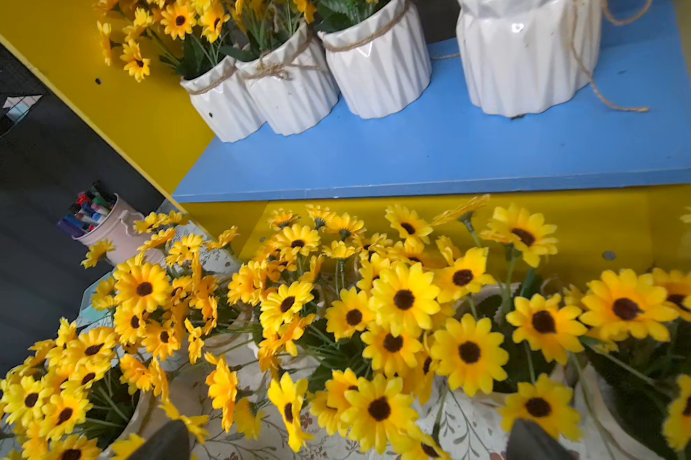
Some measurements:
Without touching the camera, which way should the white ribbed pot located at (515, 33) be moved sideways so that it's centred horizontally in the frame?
Left
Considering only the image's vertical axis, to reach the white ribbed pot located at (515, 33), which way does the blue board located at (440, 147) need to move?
Up
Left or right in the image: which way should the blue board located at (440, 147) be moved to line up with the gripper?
Left
